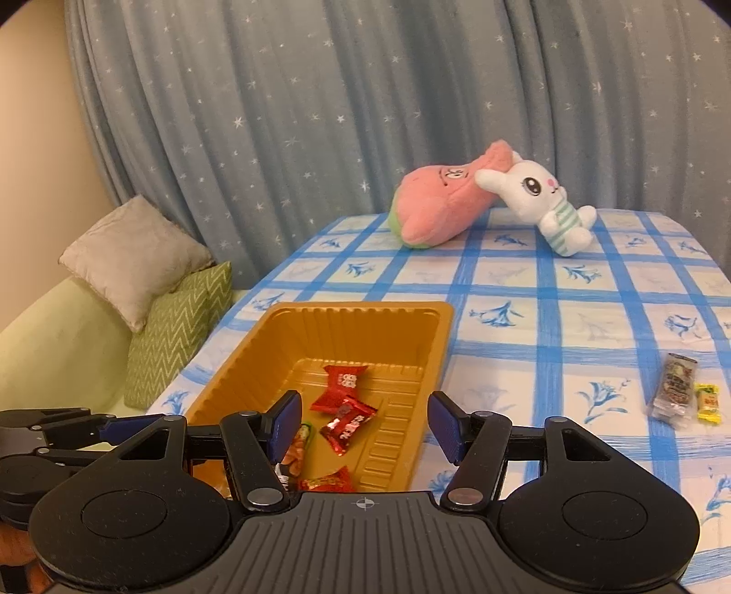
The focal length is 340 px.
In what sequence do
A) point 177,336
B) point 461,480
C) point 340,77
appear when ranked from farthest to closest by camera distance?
point 177,336
point 340,77
point 461,480

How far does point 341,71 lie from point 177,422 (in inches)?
31.86

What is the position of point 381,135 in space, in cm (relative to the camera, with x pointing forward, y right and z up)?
(71.9, 3.9, 42.2)

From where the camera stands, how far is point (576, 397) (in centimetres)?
26.7

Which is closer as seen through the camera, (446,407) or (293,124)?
(446,407)

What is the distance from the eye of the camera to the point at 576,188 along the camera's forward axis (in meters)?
0.60

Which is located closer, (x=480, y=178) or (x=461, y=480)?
(x=461, y=480)

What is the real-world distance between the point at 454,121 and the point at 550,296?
52.9 centimetres

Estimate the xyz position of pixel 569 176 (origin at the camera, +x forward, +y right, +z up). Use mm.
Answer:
(595, 439, 302)

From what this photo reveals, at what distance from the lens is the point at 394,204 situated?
0.55 m

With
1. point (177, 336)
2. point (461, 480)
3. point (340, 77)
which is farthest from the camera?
point (177, 336)

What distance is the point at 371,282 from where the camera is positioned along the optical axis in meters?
0.53

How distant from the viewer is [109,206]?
114.4 cm

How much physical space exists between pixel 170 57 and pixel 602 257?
127.9cm

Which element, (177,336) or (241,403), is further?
(177,336)

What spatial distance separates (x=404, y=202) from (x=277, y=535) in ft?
1.76

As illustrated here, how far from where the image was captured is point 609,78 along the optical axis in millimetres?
420

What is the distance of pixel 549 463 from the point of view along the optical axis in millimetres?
63

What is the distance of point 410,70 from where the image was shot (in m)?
0.60

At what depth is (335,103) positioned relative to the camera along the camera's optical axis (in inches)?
27.26

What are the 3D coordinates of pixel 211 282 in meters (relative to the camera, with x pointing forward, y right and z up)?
(0.977, -0.474, 0.105)

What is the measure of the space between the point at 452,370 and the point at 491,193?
0.31m

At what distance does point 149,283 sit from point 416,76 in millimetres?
967
